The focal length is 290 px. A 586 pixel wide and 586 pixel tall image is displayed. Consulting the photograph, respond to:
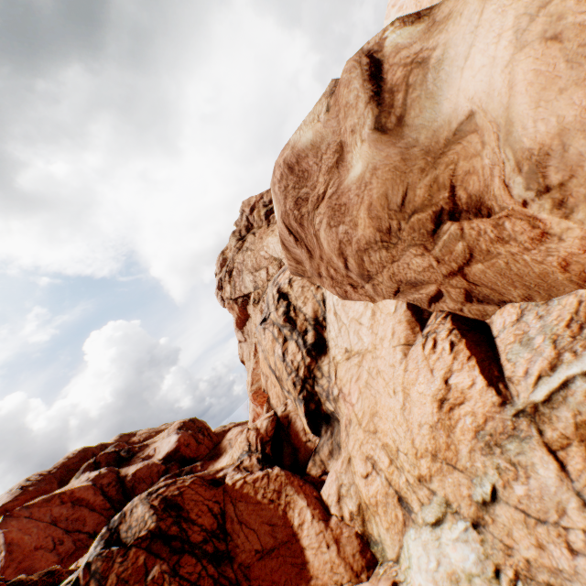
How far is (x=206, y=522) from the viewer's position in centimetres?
982

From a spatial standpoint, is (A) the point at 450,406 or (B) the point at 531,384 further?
(A) the point at 450,406

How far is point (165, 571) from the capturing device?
8.20 m

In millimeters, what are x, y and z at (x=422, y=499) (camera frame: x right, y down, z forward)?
(3111, 4958, 7035)

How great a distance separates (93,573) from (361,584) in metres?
7.64

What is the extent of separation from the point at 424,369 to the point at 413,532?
12.4ft

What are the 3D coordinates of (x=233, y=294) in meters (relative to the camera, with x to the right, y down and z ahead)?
(-7.29, 0.17, 36.16)

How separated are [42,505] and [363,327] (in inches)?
1850

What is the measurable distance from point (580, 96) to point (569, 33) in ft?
3.07

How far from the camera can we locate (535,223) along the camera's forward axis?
5668 mm

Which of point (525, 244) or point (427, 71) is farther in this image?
point (427, 71)

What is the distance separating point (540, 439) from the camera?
537 centimetres

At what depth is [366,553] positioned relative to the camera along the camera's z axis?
313 inches

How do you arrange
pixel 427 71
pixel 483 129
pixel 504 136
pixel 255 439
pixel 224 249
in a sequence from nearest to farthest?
pixel 504 136, pixel 483 129, pixel 427 71, pixel 255 439, pixel 224 249

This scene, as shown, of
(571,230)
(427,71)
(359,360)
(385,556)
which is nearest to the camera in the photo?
(571,230)

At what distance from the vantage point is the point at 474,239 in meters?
6.71

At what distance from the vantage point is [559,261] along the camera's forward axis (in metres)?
5.75

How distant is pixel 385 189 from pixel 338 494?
9.75 metres

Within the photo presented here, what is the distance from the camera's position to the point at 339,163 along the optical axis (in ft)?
34.3

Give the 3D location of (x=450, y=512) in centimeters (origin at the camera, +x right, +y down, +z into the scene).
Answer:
(346, 483, 646)

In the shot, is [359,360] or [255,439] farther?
[255,439]

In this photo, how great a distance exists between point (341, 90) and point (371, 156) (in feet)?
8.63

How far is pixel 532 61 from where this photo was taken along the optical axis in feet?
15.9
